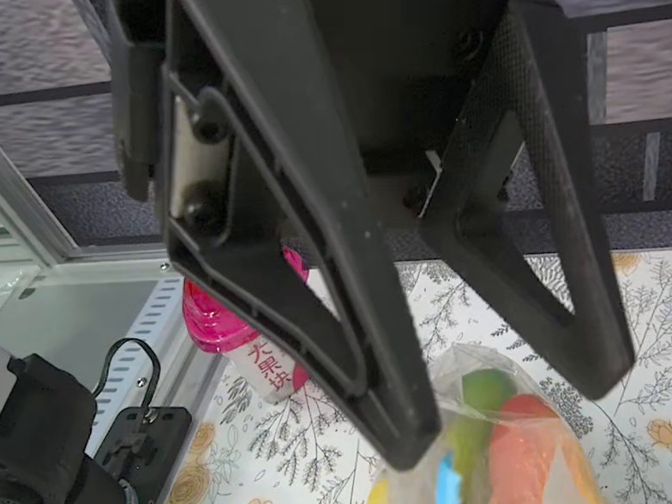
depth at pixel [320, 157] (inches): 3.8
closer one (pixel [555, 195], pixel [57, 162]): pixel [555, 195]
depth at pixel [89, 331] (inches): 25.6
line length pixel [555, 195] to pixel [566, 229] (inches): 0.3
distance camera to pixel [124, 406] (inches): 21.5
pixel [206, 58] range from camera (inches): 4.6
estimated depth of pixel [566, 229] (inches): 4.7
